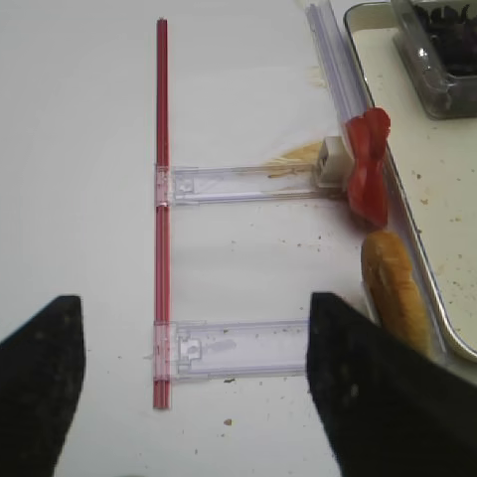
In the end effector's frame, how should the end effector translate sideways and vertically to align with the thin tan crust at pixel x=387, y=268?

Move 0.105 metres to the right and 0.053 metres down.

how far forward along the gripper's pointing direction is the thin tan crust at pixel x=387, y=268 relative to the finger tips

About 0.131 metres along the axis.

